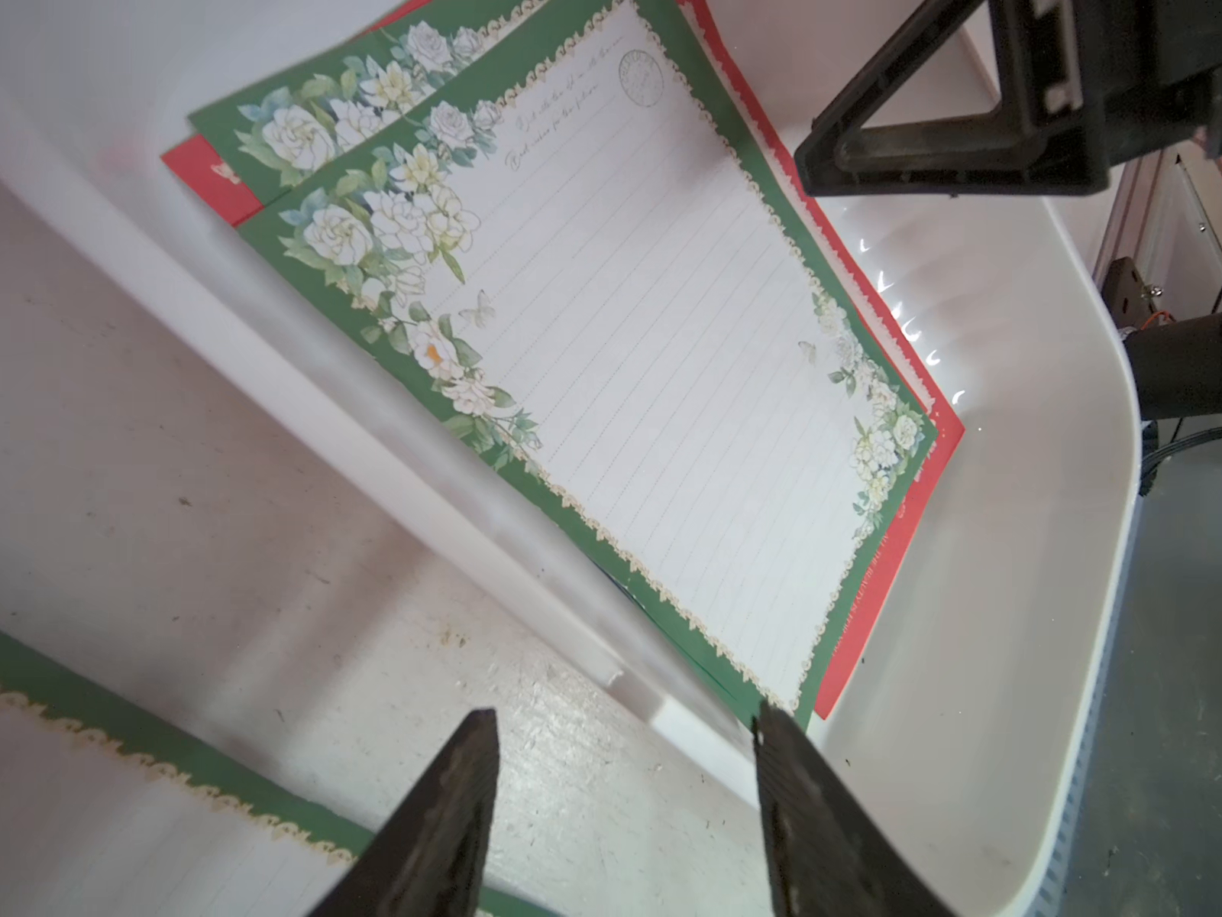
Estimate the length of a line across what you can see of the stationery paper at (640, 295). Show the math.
Real size ≈ 26.9 cm
Edge pixels: (432, 94), (903, 549)
Apparent size = √((903 - 432)² + (549 - 94)²) = 655 px
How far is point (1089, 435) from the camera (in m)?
0.246
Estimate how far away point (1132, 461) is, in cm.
23.3
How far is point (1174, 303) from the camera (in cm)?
46.3
